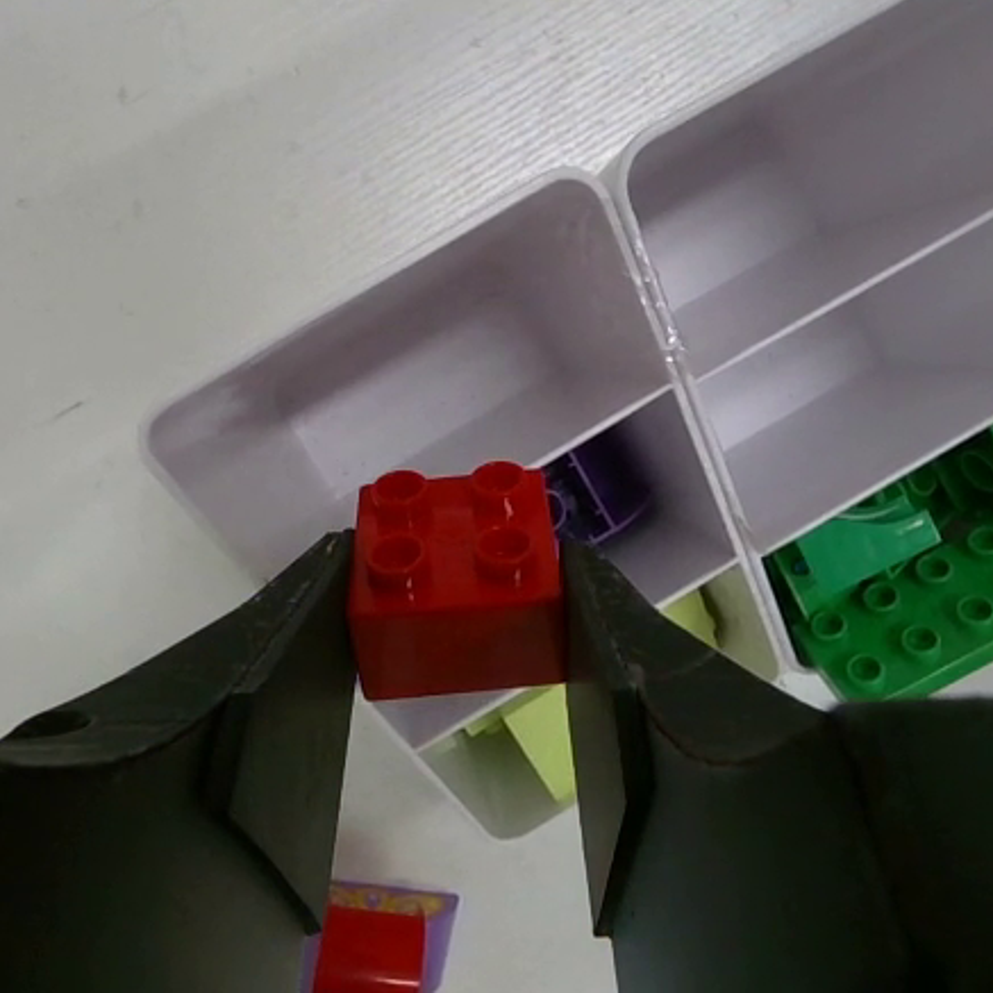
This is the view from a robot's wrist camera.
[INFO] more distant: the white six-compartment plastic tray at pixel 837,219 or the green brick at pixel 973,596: the white six-compartment plastic tray
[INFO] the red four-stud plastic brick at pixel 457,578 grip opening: 3.1cm
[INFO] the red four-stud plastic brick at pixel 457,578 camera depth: 13.1cm
